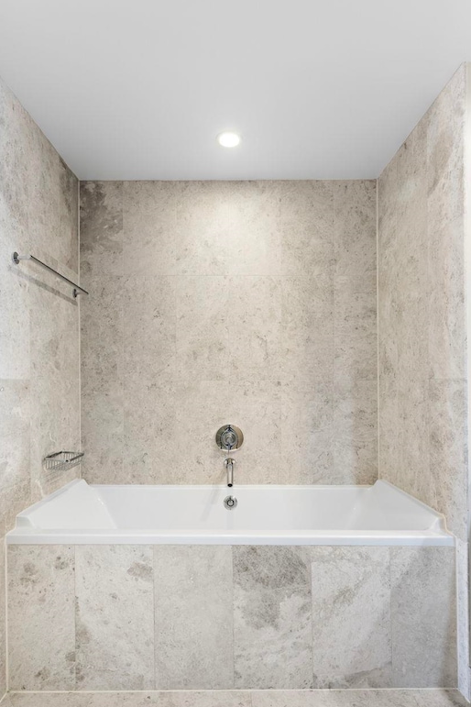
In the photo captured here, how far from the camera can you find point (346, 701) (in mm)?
1810

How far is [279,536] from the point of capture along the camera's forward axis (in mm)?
1919

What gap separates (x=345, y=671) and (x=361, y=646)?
119 millimetres

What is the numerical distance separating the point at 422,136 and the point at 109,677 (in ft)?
8.63

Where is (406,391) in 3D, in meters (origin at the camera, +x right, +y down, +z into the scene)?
(0.84, 0.19, 2.47)

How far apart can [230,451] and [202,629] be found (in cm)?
117

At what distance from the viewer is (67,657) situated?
189 centimetres

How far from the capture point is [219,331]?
2.98m

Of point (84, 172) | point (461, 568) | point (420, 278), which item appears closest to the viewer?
point (461, 568)

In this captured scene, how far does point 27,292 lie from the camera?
2252 millimetres

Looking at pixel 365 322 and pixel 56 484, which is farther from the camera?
pixel 365 322

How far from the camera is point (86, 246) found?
119 inches

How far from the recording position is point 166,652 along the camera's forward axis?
6.19 ft

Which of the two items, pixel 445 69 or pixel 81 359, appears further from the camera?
pixel 81 359

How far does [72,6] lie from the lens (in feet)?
5.36

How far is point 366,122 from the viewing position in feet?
7.75

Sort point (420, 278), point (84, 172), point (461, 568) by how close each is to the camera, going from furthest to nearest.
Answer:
point (84, 172), point (420, 278), point (461, 568)

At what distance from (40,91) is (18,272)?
2.41 ft

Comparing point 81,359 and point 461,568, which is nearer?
point 461,568

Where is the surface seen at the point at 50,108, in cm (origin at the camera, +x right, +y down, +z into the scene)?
(-80, -105, 223)

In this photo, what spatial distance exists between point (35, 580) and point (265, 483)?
4.63ft

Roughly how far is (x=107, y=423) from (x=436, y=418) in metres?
1.82

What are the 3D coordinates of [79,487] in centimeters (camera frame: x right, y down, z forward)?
(-87, 75, 276)
